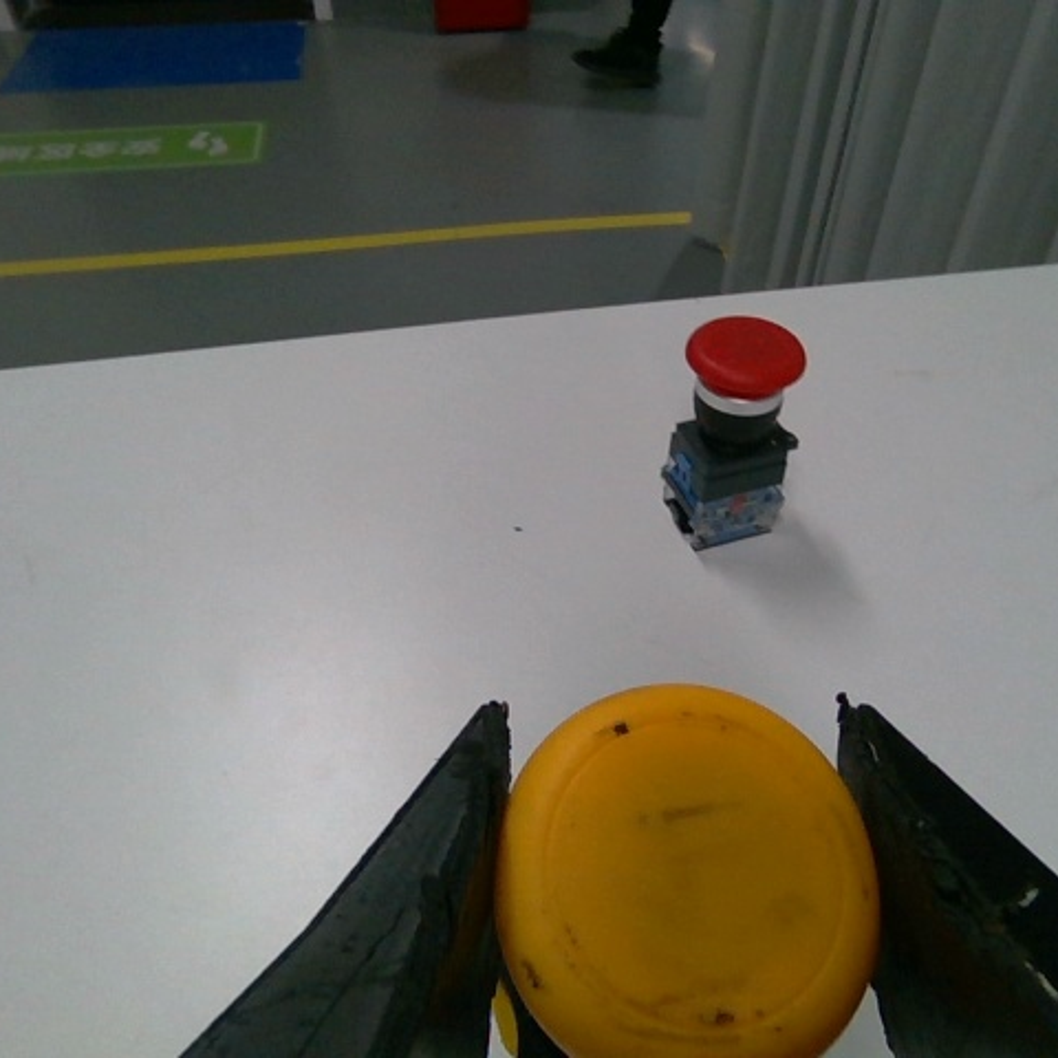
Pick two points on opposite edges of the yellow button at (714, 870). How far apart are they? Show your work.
Real size ≈ 3.5 cm
Endpoints: (499, 870), (876, 870)
Size in the image = 876 − 499 = 377 px
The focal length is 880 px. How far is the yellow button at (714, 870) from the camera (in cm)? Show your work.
Distance = focal length × real size ÷ size in the image = 880 × 3.5 ÷ 377 = 8.2 cm
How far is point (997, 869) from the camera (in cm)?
7.1
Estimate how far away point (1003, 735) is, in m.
0.265
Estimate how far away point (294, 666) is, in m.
0.277
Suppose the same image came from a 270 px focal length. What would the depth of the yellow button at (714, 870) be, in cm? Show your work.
Distance = focal length × real size ÷ size in the image = 270 × 3.5 ÷ 377 = 2.5 cm
